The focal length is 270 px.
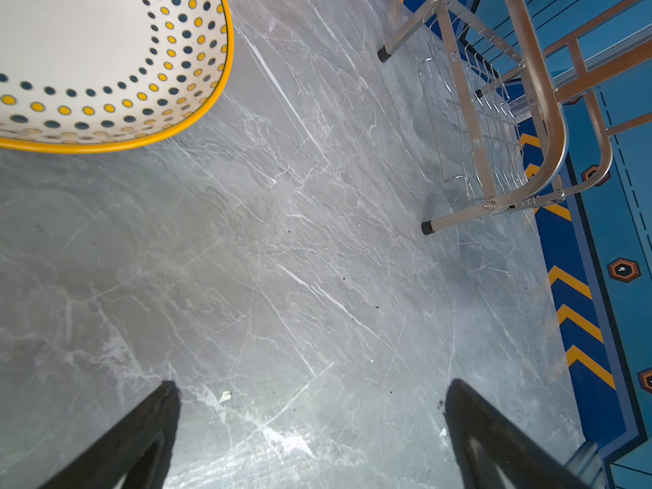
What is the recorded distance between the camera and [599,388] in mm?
594

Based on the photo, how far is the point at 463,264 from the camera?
1.314 feet

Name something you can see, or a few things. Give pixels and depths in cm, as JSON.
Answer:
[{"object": "yellow-dotted plate", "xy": [60, 63], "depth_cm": 14.9}]

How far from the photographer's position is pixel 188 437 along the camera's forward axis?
0.160 metres

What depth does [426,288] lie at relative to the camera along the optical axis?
1.098ft

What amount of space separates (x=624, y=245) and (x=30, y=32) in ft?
2.961

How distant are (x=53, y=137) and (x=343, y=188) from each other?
0.700 ft

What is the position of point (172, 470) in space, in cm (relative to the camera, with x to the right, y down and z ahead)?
(-8.6, 11.9, 15.2)

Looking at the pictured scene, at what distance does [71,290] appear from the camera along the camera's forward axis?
0.458ft

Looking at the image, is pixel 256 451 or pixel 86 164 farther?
pixel 256 451

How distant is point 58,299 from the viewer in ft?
0.445

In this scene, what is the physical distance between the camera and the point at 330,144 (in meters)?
0.281

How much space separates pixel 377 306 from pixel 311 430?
0.390ft

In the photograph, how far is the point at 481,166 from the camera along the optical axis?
0.303 meters

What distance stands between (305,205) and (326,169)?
0.047 metres

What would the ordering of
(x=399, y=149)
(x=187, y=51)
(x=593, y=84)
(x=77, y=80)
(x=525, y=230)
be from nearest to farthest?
(x=77, y=80) → (x=187, y=51) → (x=593, y=84) → (x=399, y=149) → (x=525, y=230)

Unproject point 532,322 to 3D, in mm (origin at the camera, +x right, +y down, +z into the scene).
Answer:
(375, 133, 515)

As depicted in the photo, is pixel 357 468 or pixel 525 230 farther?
pixel 525 230
